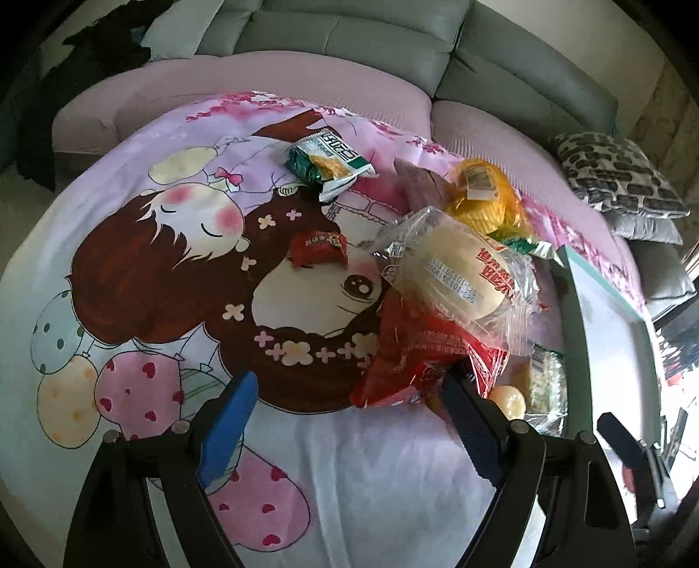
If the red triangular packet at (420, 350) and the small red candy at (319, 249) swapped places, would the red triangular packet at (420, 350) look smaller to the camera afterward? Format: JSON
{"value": "yes"}
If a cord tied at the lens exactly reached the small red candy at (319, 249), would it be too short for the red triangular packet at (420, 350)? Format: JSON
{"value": "no"}
